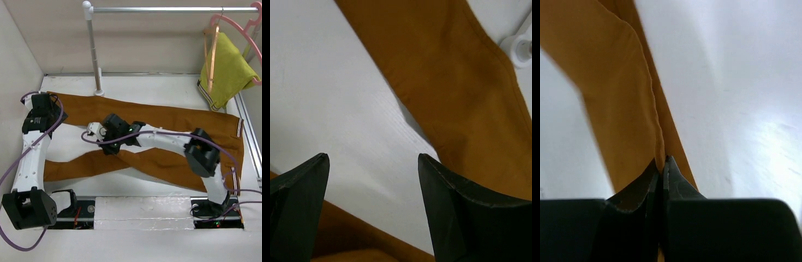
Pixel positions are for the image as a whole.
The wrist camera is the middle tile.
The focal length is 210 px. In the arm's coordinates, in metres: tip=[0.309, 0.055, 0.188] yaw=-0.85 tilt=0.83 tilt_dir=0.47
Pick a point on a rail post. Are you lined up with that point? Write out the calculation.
Rail post: pixel (527, 49)
Going straight down, the gripper lands at: (345, 134)
Offset right in the picture ~ 0.288 m
Offset up in the picture ~ 0.132 m
Picture right, in the arm's axes = (cos(yaw), sin(yaw)) = (cos(-0.85), sin(-0.85)) = (0.660, -0.751)
Picture up, in the arm's axes = (-sin(yaw), cos(yaw)) = (0.751, 0.660)
Move = offset right * picture right + offset up * picture up = 0.288 * (0.660, -0.751) + 0.132 * (0.751, 0.660) = (0.289, -0.129) m
Goal = tip + move = (0.309, 0.055) + (0.289, -0.129) = (0.598, -0.074) m
Length of the move = sqrt(0.289**2 + (-0.129)**2) = 0.316 m
Lined up (within 0.02 m)? 0.316 >= 0.02, so no
